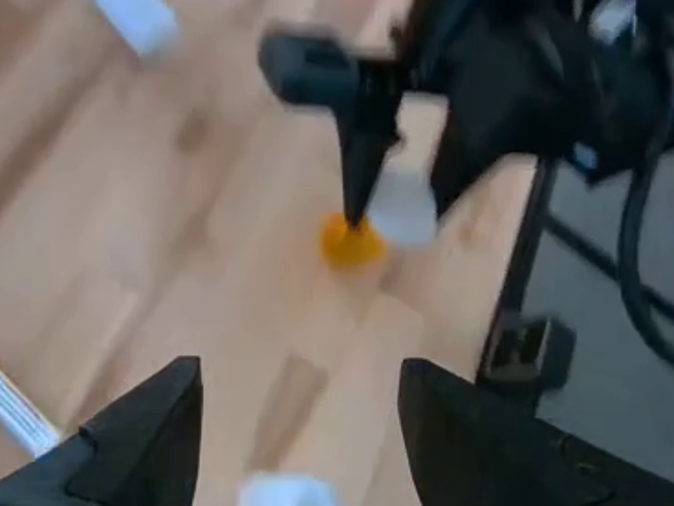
The camera sees the surface at (92,288) at a depth of 31.4 centimeters.
Measured from the camera, the surface at (548,345) sits behind the surface at (97,151) by 5.2 centimeters.
Of the surface at (391,354) and the surface at (583,198), nearest the camera position is the surface at (391,354).
The surface at (372,356) lies at roughly 39.2 centimeters from the camera.
The surface at (273,351) sits 35.9 centimeters from the camera.
